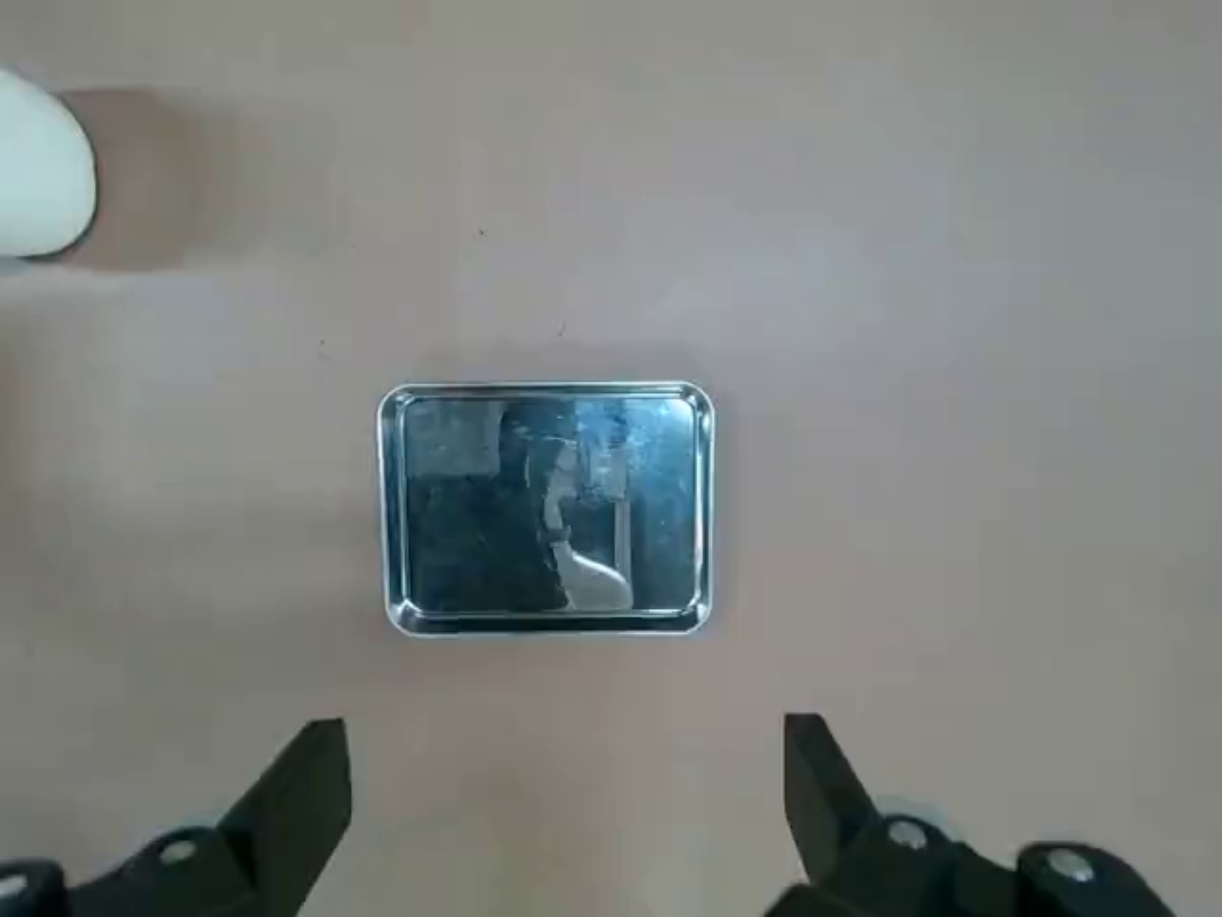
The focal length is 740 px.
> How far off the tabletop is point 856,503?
0.0 cm
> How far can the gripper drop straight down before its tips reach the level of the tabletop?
45.1 cm
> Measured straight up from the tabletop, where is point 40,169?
7.2 cm
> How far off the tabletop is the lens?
60.1 cm
